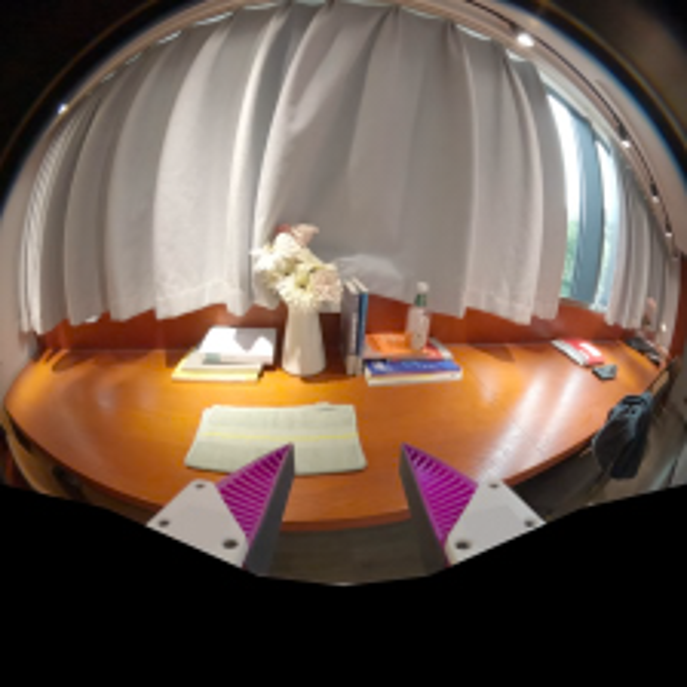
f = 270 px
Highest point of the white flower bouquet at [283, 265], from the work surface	38cm
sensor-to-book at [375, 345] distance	83cm
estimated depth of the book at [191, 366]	70cm
